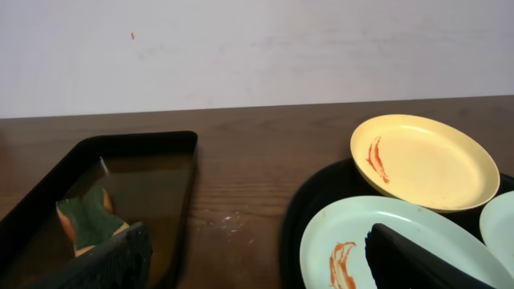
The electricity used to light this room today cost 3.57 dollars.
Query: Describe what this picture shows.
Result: A gripper reaches over a wooden table with a black tray holding a crumpled green item on the left and pale plates with reddish marks in a dark container on the right.
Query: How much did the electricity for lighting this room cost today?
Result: 3.57 dollars
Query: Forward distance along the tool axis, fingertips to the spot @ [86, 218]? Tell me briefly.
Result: Around 15.2cm forward.
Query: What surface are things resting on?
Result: They are on a dark brown wooden table.
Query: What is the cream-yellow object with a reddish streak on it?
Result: A plate
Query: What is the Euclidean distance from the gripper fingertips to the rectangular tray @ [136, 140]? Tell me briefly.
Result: Looks like 38.4cm.
